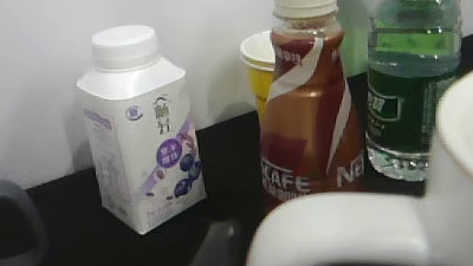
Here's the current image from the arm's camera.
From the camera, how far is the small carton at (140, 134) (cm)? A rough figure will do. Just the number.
34
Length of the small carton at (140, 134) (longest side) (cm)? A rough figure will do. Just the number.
12
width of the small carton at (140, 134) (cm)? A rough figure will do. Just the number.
7
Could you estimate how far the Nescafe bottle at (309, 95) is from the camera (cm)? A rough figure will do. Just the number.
29
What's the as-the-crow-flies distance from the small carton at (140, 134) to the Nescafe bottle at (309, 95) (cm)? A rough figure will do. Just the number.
11
